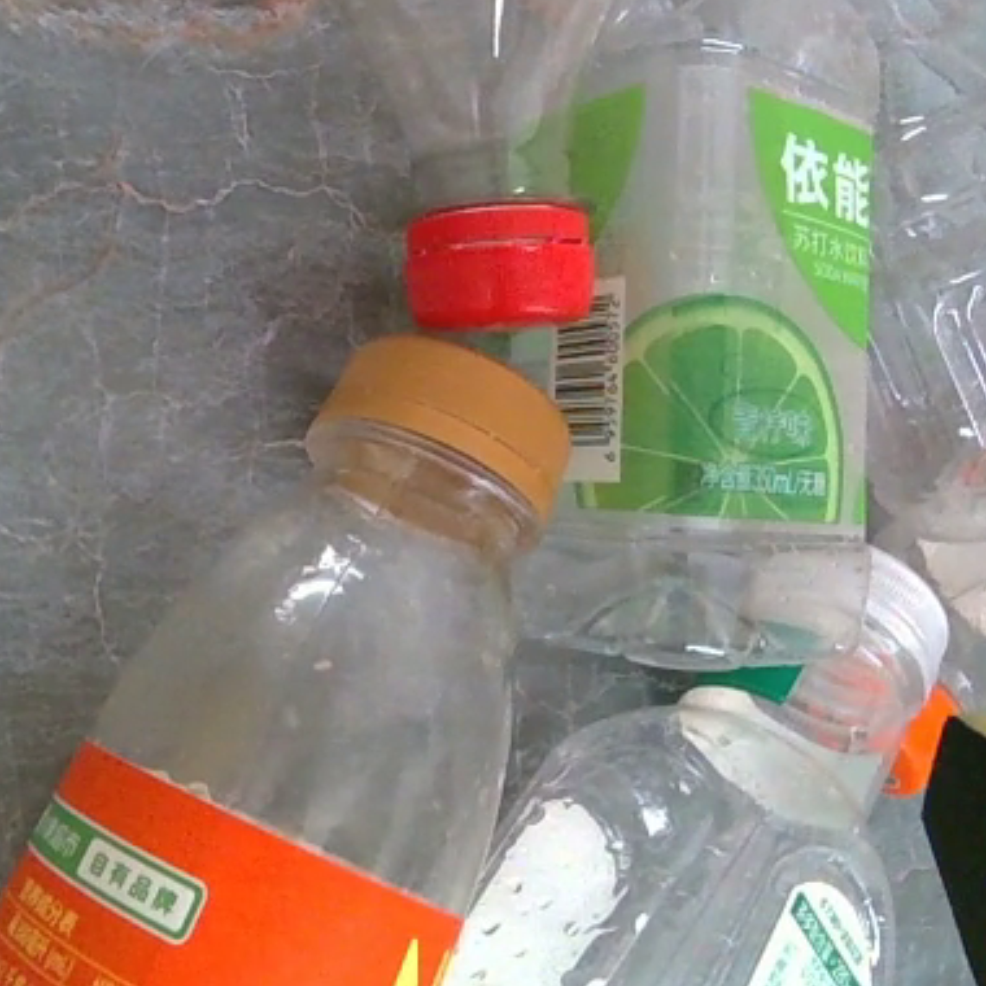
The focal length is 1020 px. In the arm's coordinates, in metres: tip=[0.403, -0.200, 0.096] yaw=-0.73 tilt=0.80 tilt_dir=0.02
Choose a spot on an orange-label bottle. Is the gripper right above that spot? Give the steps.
Orange-label bottle: pixel (149, 901)
Spot straight below the gripper: (239, 694)
Gap right in the image ~ -0.014 m
Gap up in the image ~ -0.019 m
Image right, in the arm's axes = (cos(yaw), sin(yaw)) = (cos(-0.73), sin(-0.73)) = (0.745, -0.667)
Image up, in the arm's axes = (-sin(yaw), cos(yaw)) = (0.667, 0.745)
Move = gap right * image right + gap up * image up = -0.014 * (0.745, -0.667) + (-0.019) * (0.667, 0.745) = (-0.023, -0.005) m
Goal = tip + move = (0.403, -0.200) + (-0.023, -0.005) = (0.380, -0.205) m
Distance to move = sqrt((-0.023)**2 + (-0.005)**2) = 0.024 m
Lined up (within 0.02 m)? 0.024 >= 0.02, so no
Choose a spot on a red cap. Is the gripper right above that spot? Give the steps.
Red cap: pixel (489, 265)
Spot straight below the gripper: (239, 694)
Gap right in the image ~ 0.043 m
Gap up in the image ~ 0.057 m
Image right, in the arm's axes = (cos(yaw), sin(yaw)) = (cos(-0.73), sin(-0.73)) = (0.745, -0.667)
Image up, in the arm's axes = (-sin(yaw), cos(yaw)) = (0.667, 0.745)
Move = gap right * image right + gap up * image up = 0.043 * (0.745, -0.667) + 0.057 * (0.667, 0.745) = (0.070, 0.014) m
Goal = tip + move = (0.403, -0.200) + (0.070, 0.014) = (0.473, -0.186) m
Distance to move = sqrt(0.070**2 + 0.014**2) = 0.071 m
Lined up (within 0.02 m)? 0.071 >= 0.02, so no
